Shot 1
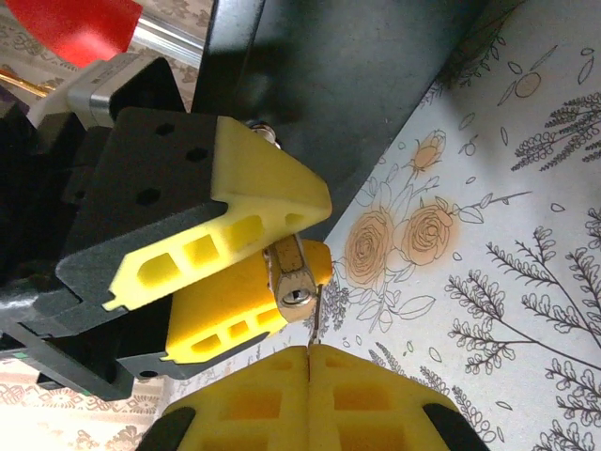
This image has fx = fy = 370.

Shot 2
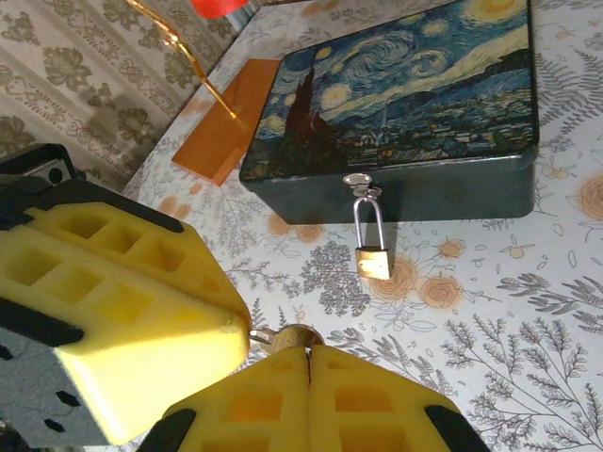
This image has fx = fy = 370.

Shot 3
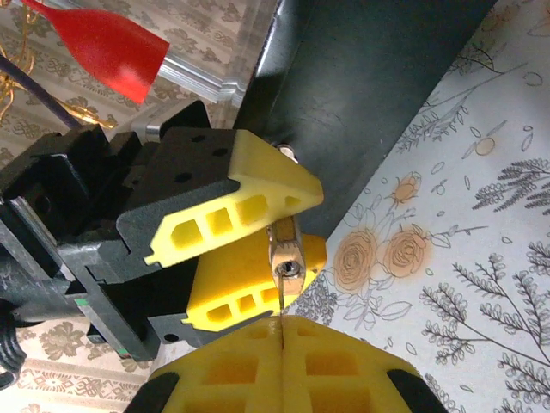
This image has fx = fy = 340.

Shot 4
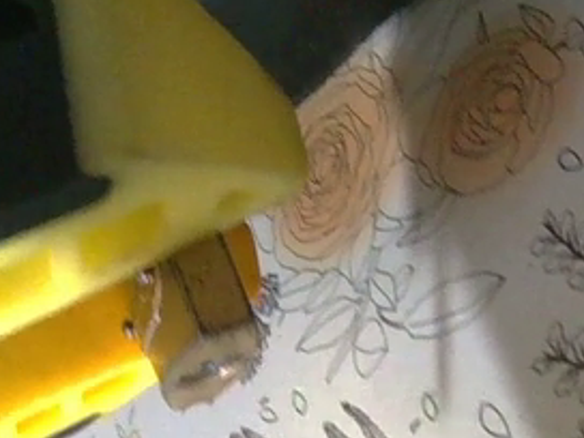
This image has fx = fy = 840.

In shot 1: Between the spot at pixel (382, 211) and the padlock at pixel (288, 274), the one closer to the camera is the padlock at pixel (288, 274).
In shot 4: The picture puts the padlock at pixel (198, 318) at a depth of 0.095 m.
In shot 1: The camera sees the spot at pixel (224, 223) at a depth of 0.089 m.
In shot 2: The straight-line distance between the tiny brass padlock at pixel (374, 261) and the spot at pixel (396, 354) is 0.076 m.
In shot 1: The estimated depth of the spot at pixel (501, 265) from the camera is 0.120 m.
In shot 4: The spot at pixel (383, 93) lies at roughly 0.158 m from the camera.
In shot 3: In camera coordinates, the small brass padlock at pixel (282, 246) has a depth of 0.115 m.
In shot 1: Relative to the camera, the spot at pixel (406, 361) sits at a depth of 0.145 m.
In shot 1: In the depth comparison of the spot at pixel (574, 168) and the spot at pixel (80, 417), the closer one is the spot at pixel (574, 168).
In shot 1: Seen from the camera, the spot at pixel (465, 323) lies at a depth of 0.126 m.
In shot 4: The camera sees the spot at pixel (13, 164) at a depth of 0.072 m.
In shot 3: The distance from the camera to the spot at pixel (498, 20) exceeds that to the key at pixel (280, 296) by 0.047 m.
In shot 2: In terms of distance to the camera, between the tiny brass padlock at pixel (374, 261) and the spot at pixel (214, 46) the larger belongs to the spot at pixel (214, 46).
